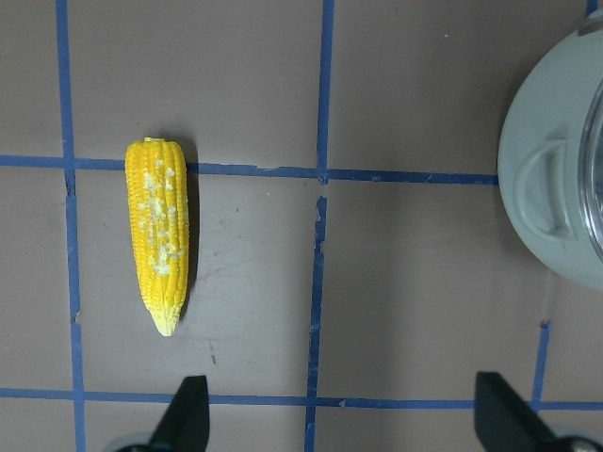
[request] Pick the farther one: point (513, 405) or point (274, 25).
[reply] point (274, 25)
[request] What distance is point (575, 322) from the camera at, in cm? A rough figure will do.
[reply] around 45 cm
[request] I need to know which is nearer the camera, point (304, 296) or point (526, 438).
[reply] point (526, 438)
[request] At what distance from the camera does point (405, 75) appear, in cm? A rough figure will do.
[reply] around 41 cm
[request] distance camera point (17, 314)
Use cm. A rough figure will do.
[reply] around 44 cm
